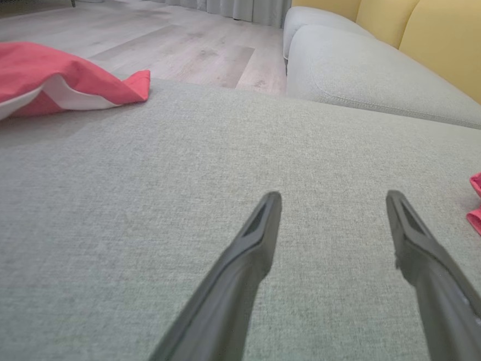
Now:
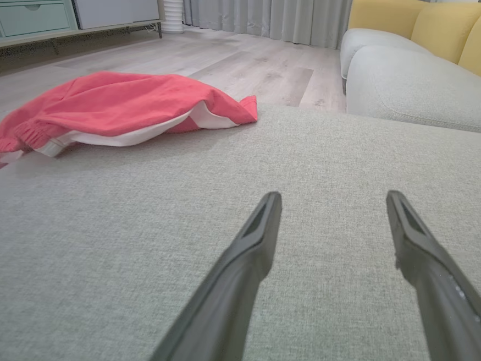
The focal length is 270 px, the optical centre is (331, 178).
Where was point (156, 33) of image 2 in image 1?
[69, 1]
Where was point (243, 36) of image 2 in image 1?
[176, 8]
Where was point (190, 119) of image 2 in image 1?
[47, 98]
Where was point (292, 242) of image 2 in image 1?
[152, 251]
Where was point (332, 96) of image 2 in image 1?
[273, 77]
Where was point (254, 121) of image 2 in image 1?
[141, 100]
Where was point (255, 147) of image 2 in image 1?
[133, 132]
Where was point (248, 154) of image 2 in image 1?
[120, 141]
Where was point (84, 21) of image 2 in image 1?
out of view
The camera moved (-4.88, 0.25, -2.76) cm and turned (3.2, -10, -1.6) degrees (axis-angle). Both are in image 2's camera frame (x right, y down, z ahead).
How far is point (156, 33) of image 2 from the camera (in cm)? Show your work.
Same point in image 1: (69, 1)
Lens distortion: too large to triangulate
Estimated depth ≈ 260.9 cm
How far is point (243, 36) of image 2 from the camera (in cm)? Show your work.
Same point in image 1: (176, 8)
Lens distortion: too large to triangulate
Estimated depth ≈ 322.5 cm
